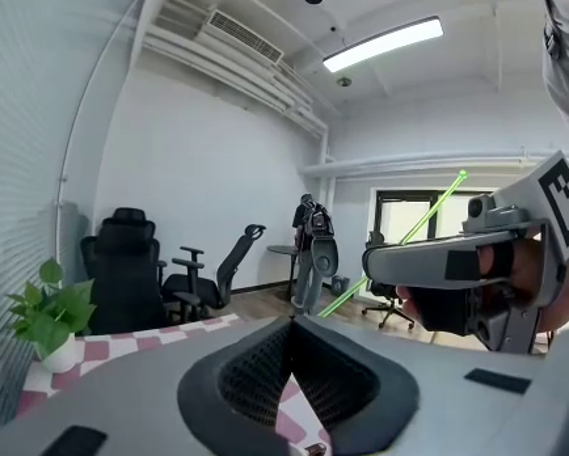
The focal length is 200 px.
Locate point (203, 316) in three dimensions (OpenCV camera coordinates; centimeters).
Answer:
(-82.5, 90.8, 186.9)

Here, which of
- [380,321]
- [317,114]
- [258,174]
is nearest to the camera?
[380,321]

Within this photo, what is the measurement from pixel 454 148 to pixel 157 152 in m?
3.53

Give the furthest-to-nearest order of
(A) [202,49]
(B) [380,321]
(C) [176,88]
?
1. (B) [380,321]
2. (C) [176,88]
3. (A) [202,49]

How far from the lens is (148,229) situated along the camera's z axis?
1708mm

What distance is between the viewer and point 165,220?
1926mm

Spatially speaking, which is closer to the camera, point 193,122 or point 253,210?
point 193,122

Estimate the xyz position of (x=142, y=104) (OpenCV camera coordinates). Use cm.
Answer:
(-150.0, -127.0, 159.8)

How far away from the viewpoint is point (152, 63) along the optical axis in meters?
1.57

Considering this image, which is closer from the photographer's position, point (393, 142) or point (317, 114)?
point (393, 142)

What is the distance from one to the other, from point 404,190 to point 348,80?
177.0cm

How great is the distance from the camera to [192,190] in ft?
6.90

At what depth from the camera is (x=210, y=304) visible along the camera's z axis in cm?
153.7

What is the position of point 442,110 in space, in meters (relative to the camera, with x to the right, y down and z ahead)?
(2.172, -1.608, 1.998)

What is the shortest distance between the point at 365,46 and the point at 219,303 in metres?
2.66

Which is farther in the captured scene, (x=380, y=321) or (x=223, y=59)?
(x=380, y=321)

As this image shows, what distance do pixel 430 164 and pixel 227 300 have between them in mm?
2675

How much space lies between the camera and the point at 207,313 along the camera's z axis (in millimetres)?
1962

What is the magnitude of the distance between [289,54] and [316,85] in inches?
28.08

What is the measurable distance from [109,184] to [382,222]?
11.733 ft

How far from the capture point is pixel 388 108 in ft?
8.35

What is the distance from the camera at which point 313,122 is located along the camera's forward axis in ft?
9.36

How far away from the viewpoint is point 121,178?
1.58 metres
